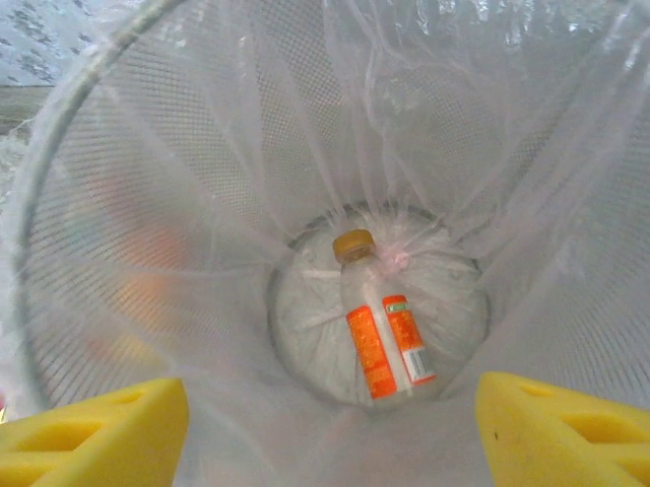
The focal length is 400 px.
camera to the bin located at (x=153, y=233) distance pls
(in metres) about 0.208 metres
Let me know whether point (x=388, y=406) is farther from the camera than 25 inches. nope
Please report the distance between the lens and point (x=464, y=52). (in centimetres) about 19.5 centimetres
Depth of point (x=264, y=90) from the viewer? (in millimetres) about 234 millimetres
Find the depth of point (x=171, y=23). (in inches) about 7.2 inches
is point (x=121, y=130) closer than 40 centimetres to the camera yep
